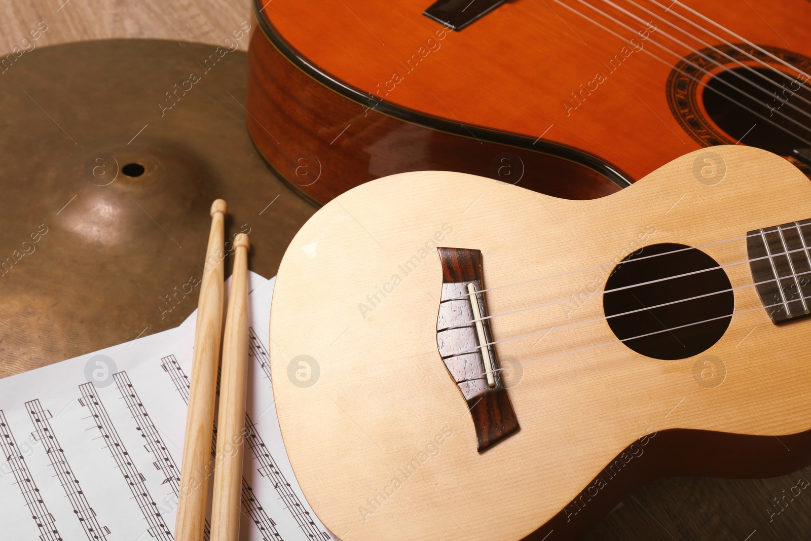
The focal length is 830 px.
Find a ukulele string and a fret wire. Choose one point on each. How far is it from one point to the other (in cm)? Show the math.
Ukulele string: pixel (620, 263), depth ≈ 38.4 cm
Fret wire: pixel (774, 272), depth ≈ 38.0 cm
Gap across the image ≈ 7.0 cm
Depth gap = 38.4 − 38.0 = 0.4 cm
Total distance = √(gap across the image² + depth gap²) = √(7.0² + 0.4²) = 7.0 cm
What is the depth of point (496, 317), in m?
0.37
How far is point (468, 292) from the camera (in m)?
0.37
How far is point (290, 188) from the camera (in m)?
0.53
